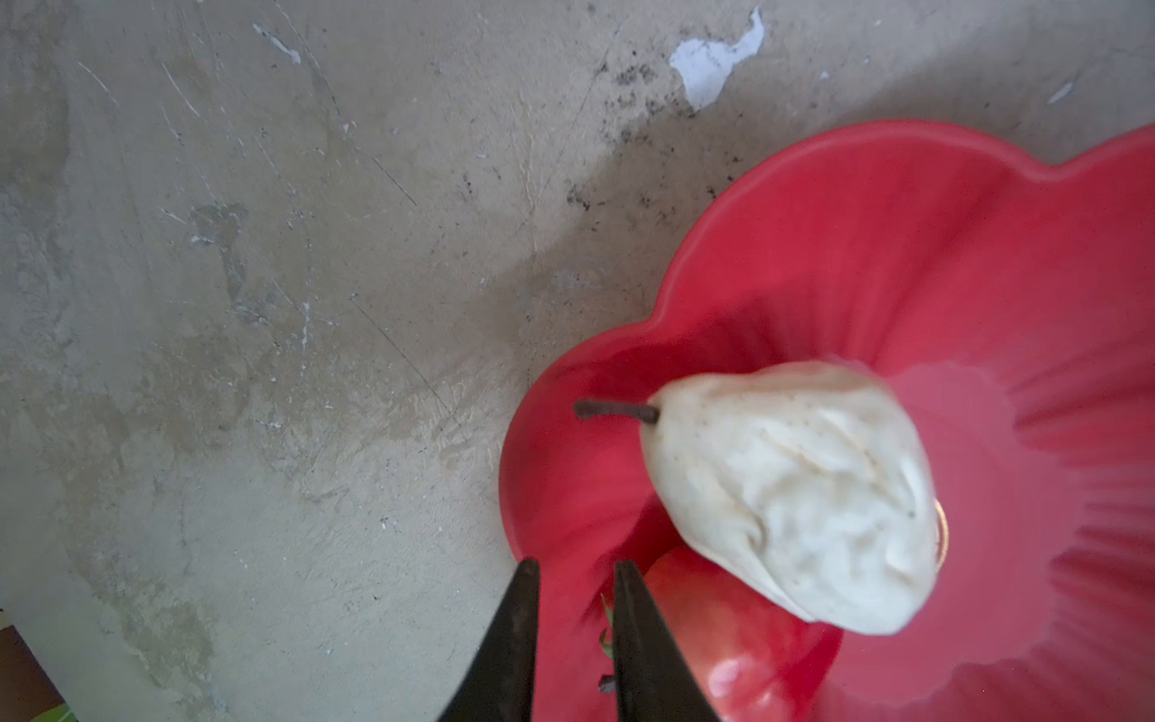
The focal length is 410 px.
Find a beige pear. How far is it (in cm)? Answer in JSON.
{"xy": [794, 494], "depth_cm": 9.2}
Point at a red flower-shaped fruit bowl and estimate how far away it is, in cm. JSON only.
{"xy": [906, 250], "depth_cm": 10.8}
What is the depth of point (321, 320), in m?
0.19
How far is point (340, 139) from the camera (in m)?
0.17
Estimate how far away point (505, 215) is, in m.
0.16
